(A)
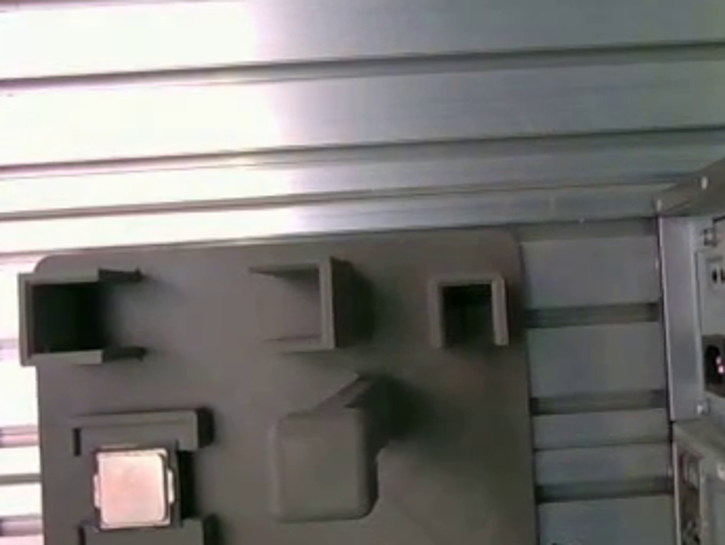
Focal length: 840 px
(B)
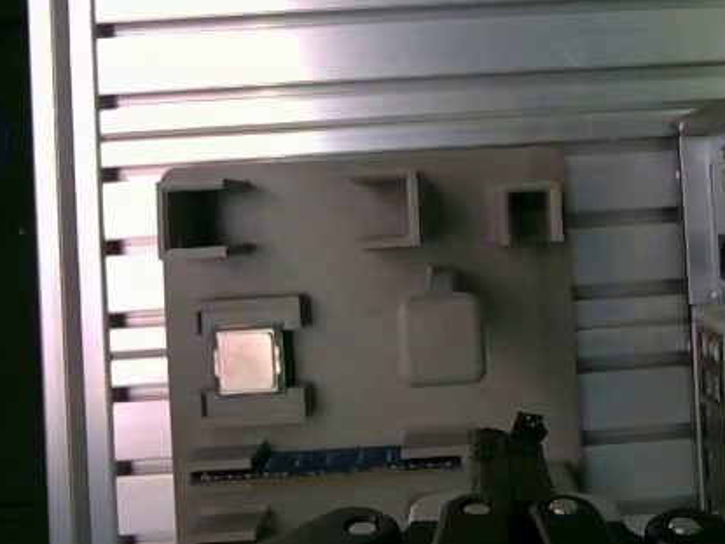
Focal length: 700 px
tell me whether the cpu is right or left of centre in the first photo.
left
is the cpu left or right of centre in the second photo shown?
left
